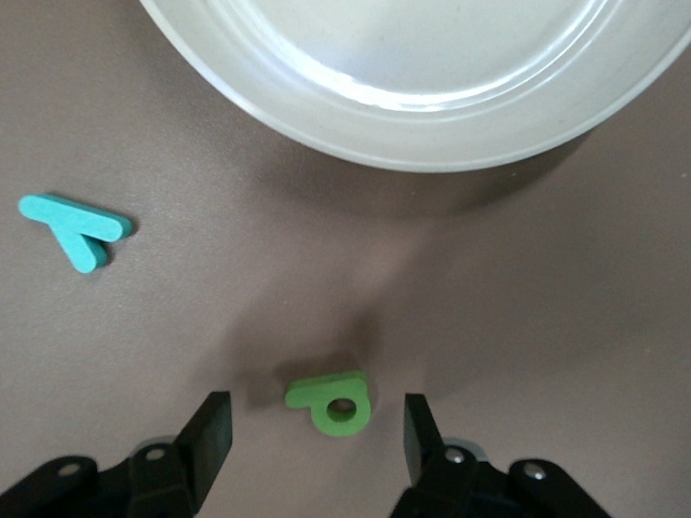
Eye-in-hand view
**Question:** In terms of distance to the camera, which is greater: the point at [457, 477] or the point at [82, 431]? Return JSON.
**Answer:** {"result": "point at [82, 431]"}

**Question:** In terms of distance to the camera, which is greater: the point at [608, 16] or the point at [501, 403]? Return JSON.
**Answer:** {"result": "point at [501, 403]"}

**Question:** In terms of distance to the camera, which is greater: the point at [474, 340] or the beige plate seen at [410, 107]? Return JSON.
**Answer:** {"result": "point at [474, 340]"}

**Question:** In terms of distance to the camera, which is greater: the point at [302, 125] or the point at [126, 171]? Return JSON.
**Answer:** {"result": "point at [126, 171]"}

